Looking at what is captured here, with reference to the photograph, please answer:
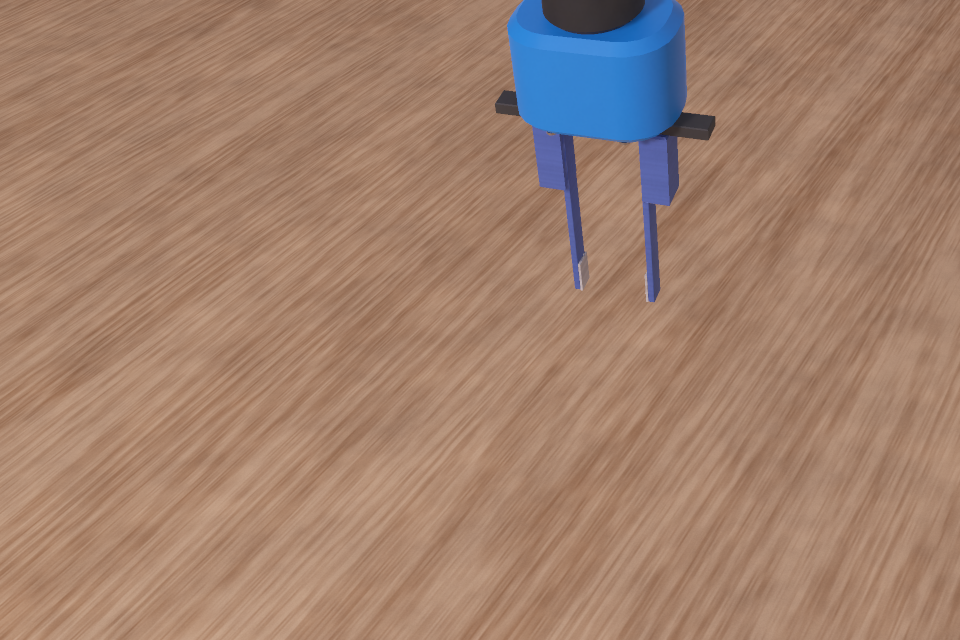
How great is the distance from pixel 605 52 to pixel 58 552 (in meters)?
0.45

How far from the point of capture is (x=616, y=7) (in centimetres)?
56.1

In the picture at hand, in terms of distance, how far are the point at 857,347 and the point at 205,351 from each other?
0.45 meters

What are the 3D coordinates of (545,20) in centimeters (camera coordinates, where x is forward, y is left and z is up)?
(58.3, -2.8, 12.7)

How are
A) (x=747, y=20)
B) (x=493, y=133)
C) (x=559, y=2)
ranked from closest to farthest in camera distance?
(x=559, y=2)
(x=493, y=133)
(x=747, y=20)

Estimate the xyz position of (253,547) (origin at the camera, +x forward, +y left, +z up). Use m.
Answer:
(0.790, 0.130, -0.131)

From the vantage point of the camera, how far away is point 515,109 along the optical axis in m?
0.63

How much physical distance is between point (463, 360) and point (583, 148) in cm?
34.0

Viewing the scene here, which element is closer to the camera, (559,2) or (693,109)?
(559,2)

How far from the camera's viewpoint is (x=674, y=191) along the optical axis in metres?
0.64

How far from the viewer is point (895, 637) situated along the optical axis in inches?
27.60

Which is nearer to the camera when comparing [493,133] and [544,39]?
[544,39]

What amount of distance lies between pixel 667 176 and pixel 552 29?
0.295ft

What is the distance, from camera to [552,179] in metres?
0.65

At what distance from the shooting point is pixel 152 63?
1451mm

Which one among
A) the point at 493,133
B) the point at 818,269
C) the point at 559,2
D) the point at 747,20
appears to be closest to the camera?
the point at 559,2

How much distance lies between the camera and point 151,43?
1.50 m

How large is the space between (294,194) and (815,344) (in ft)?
1.54

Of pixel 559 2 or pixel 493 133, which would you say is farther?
pixel 493 133

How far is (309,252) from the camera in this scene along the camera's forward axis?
1.08 meters

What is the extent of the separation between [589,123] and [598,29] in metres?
0.04

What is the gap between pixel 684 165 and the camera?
117.0cm

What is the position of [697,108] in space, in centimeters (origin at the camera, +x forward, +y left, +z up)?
(126.7, -20.0, 19.5)
